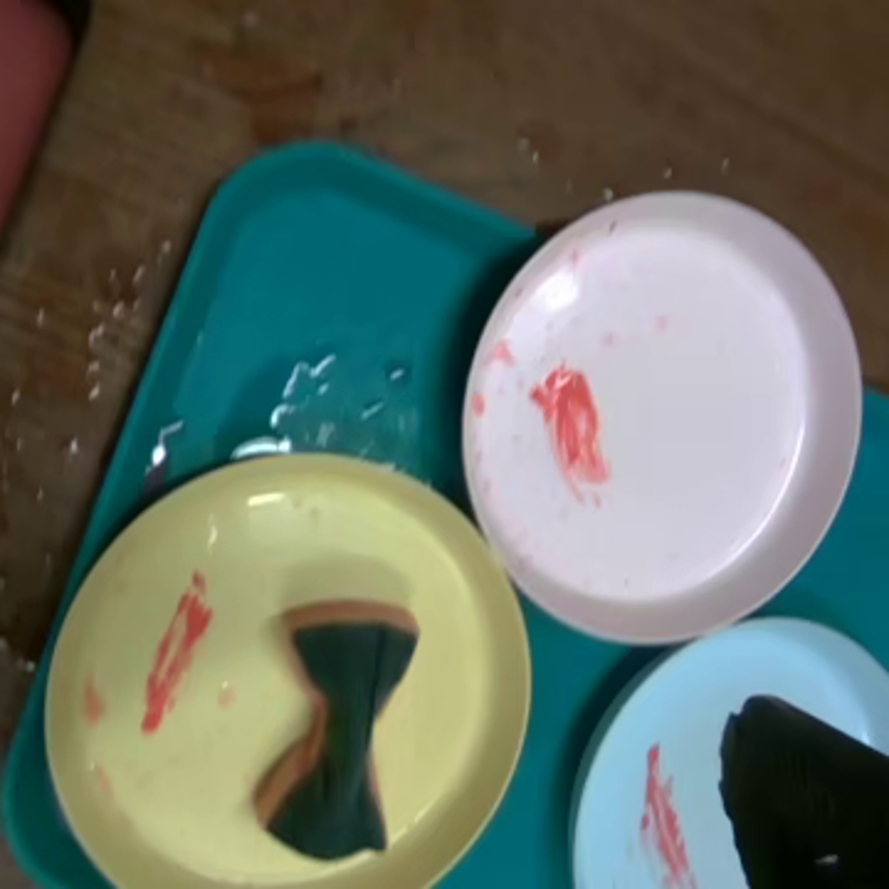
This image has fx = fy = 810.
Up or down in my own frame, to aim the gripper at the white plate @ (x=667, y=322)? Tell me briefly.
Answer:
It's down in the gripper's frame.
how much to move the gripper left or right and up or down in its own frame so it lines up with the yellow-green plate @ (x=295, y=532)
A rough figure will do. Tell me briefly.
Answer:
Move 0.02 m left and 0.10 m down.
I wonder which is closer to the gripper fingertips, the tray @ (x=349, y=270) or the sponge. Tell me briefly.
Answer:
Go with the sponge.
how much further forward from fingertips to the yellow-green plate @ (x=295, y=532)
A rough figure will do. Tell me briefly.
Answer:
0.20 m along the approach axis.
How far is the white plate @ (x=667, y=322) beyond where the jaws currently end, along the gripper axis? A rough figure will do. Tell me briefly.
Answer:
0.27 m forward.
